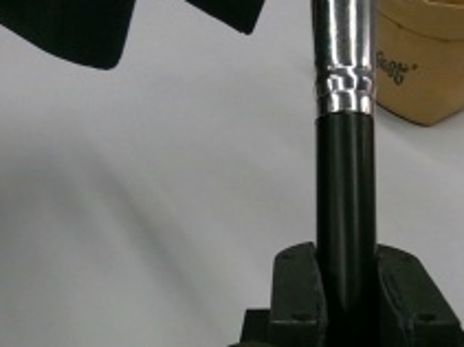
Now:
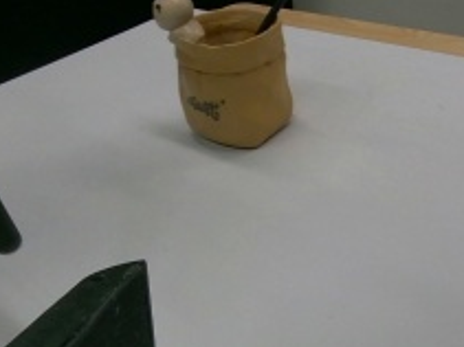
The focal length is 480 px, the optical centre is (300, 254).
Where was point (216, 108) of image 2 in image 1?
[403, 72]
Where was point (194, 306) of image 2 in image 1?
hidden
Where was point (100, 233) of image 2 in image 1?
[250, 174]
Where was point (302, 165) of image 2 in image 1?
out of view
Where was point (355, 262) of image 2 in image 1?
out of view
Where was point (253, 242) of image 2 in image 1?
[418, 234]
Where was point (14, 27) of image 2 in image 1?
out of view
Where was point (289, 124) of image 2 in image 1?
out of view
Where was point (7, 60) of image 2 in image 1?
out of view
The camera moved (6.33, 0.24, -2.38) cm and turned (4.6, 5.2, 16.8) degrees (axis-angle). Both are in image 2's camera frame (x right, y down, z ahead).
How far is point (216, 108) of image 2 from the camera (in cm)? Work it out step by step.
Same point in image 1: (403, 72)
Lens distortion: small
Without the rotation = (403, 72) rotated by (-4.6, -5.2, -16.8) degrees = (308, 101)
Disparity in x = 308 - 216 = 92 px
Pixels from centre = 308 - 300 = 8 px
Depth = (focal length × move right - pixels from centre × move ahead) / disparity = (480 × 6.33 - 8 × (-2.38)) / 92 = (3038.4 - (-19.04)) / 92 = 3057.44 / 92 = 33.2 cm
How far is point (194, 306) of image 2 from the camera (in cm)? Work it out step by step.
Same point in image 1: hidden, so can't triangulate
Depth by eye ≈ 24.7 cm
